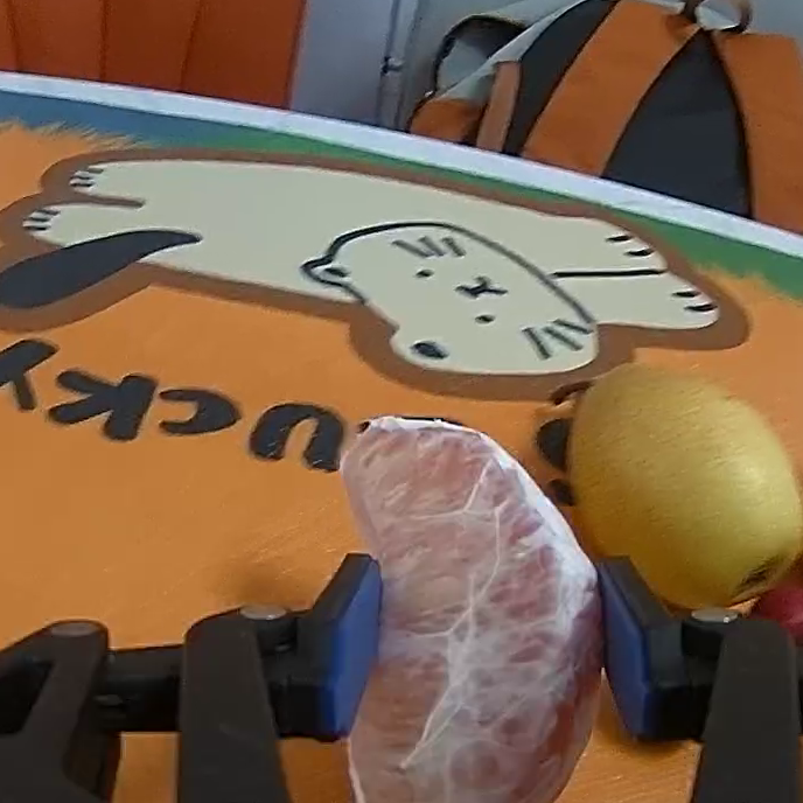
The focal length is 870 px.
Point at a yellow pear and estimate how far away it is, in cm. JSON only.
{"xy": [684, 484], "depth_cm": 21.9}
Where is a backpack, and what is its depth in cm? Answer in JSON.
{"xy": [626, 89], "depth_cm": 69.4}
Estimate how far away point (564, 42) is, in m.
0.72
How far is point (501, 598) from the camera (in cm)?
13.8
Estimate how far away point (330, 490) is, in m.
0.26
